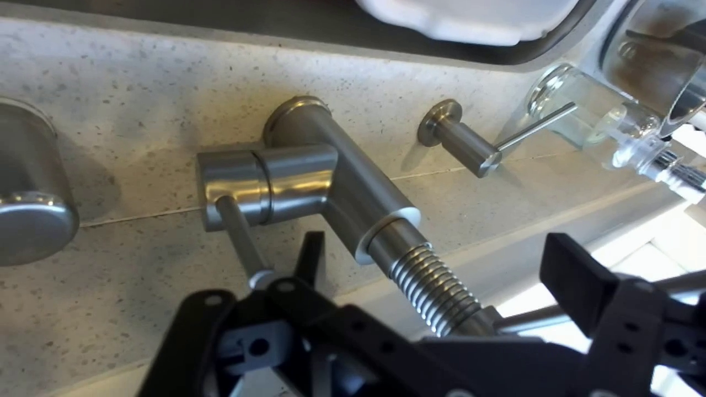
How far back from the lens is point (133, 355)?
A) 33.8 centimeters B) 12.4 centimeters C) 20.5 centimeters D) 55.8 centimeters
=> C
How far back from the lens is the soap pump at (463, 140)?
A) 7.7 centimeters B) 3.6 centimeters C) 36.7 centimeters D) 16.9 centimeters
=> C
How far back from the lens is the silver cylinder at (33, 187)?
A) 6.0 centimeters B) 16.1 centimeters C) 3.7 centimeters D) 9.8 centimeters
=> B
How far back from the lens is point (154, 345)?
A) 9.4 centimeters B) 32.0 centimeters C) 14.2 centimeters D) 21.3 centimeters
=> D
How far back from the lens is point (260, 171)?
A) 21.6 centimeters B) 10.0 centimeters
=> A
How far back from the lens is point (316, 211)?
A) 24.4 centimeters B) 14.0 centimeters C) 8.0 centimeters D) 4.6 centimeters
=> A
